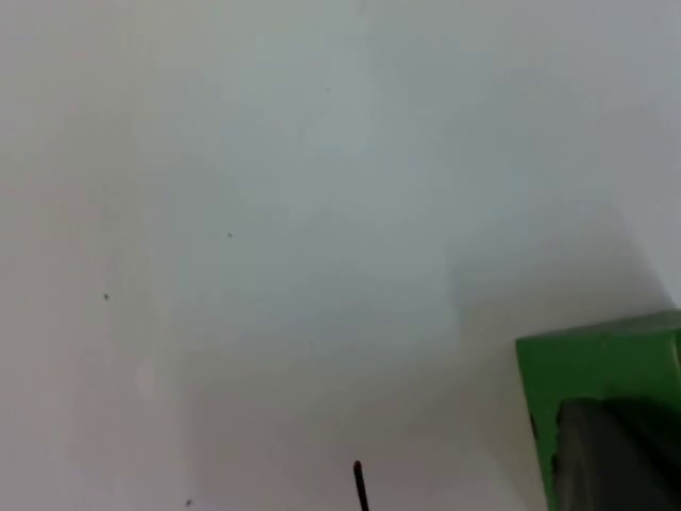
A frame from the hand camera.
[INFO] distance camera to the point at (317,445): 14 centimetres
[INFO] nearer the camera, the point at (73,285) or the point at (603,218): the point at (73,285)
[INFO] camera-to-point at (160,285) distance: 14 centimetres
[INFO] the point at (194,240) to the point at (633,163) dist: 12 centimetres
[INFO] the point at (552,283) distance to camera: 16 centimetres
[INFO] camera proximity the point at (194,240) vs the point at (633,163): the point at (194,240)
